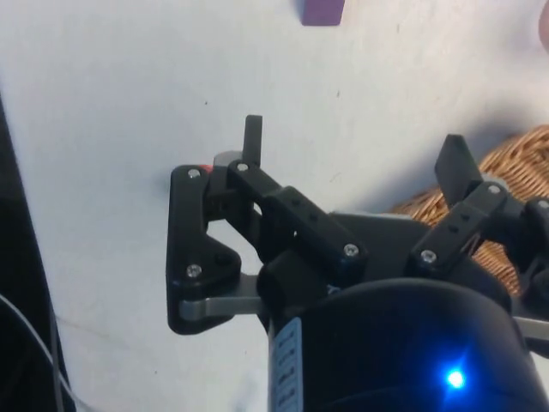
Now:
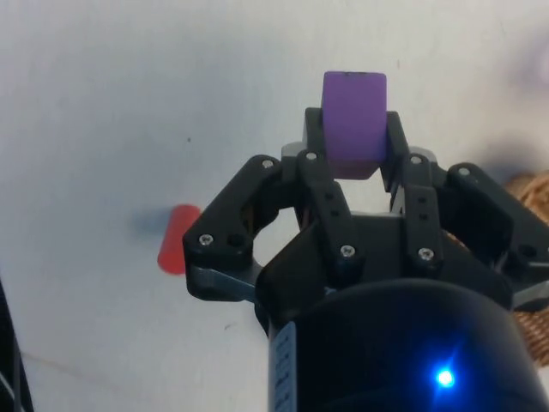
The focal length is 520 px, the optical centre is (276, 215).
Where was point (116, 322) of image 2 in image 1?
[140, 284]
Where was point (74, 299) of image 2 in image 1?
[101, 263]
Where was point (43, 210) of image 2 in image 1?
[71, 178]
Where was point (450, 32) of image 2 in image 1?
out of view
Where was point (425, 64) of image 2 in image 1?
[422, 29]
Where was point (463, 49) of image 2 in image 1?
[457, 13]
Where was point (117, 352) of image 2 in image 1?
[143, 313]
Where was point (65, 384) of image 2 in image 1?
[95, 344]
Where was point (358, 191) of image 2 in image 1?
[363, 154]
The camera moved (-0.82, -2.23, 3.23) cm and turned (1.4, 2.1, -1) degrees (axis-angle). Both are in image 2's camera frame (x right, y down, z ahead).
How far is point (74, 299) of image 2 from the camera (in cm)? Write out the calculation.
Match in image 1: (101, 263)
Lens distortion: small
Corrected for the turn = (101, 263) rotated by (-1.4, -2.1, 1) degrees = (78, 273)
Disparity in y = 273 − 299 = -26 px
Pixels from centre = 273 − 215 = 58 px
Depth = (focal length × move down − pixels from centre × move ahead) / disparity = (520 × (-2.23) − 58 × 3.23) / (-26) = (-1159.6 − 187.34) / (-26) = -1346.94 / (-26) = 51.8 cm
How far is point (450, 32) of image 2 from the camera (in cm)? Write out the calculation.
Match in image 1: out of view, so can't triangulate
Estimated depth ≈ 36.3 cm
